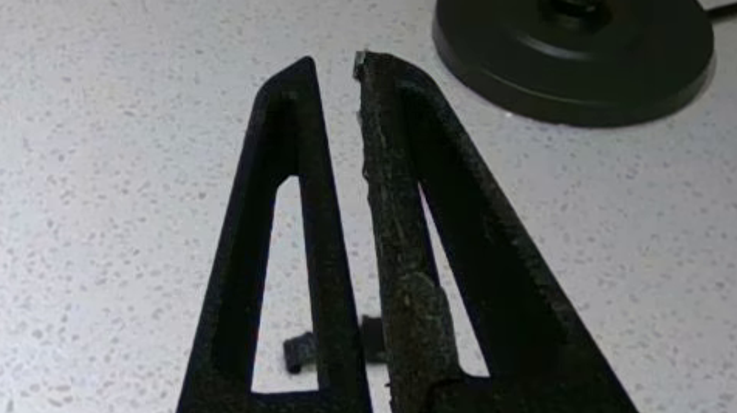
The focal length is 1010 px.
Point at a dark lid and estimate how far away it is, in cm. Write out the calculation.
Location: (575, 39)
Opposite edges: (434, 35), (711, 35)
Apparent size = 711 - 434 = 277 px
Actual size: about 14.1 cm
Distance from the camera = focal length * actual size / apparent size = 1010 * 14.1 / 277 = 51.4 cm
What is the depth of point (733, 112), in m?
0.483
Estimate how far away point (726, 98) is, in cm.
49.2
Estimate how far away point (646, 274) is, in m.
0.411
